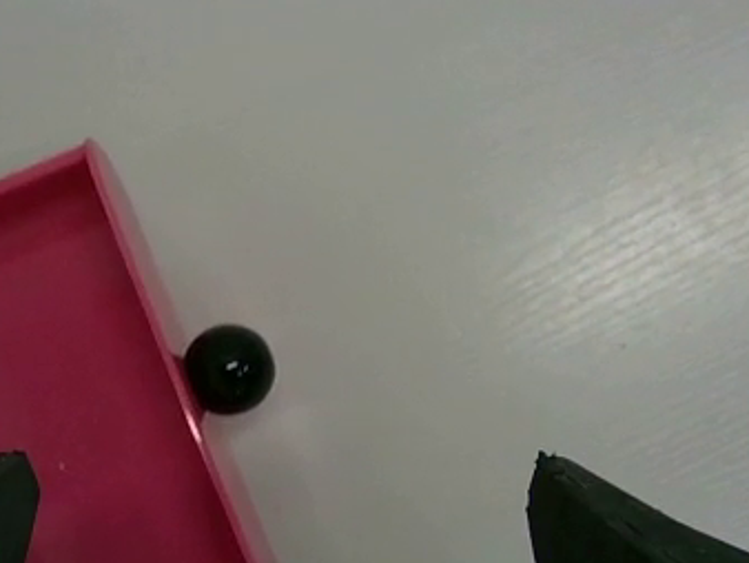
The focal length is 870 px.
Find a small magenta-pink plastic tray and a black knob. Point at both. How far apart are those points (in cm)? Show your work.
Small magenta-pink plastic tray: at (1, 320), depth ≈ 30.0 cm
Black knob: at (227, 362), depth ≈ 27.8 cm
Gap across the image ≈ 8.2 cm
Depth gap = 30.0 - 27.8 = 2.2 cm
Straight-line distance = √(gap across the image² + depth gap²) = √(8.2² + 2.2²) = 8.5 cm
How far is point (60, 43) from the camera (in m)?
0.382
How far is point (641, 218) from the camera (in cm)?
34.3
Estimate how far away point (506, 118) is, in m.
0.352
